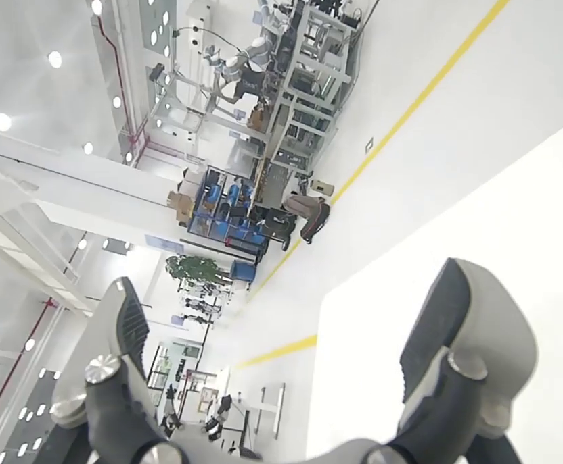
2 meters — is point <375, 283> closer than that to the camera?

Yes

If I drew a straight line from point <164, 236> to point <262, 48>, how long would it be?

3.31 meters

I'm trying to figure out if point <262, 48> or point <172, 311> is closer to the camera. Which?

Point <262, 48>

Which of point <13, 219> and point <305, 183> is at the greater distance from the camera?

Point <13, 219>

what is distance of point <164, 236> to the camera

5.31 meters

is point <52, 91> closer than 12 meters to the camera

Yes

